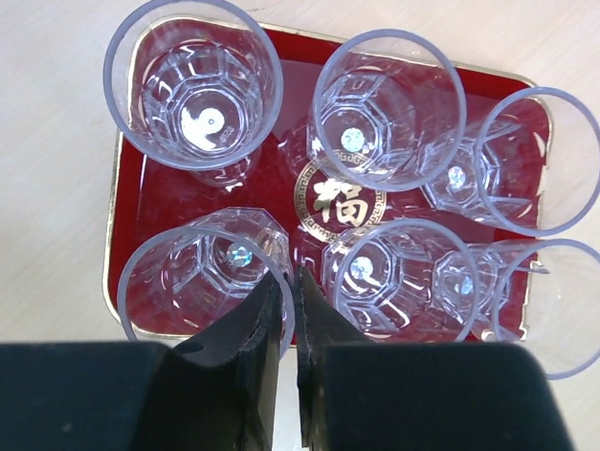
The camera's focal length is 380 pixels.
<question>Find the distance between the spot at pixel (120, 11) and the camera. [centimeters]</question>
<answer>20.0 cm</answer>
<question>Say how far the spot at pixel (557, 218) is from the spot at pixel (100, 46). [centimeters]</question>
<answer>27.1 cm</answer>
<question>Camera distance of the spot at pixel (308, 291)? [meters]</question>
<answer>0.116 m</answer>
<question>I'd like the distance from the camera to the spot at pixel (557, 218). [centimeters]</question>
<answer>21.6 cm</answer>
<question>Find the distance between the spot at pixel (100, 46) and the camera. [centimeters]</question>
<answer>19.9 cm</answer>
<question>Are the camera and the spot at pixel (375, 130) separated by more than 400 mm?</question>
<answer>no</answer>
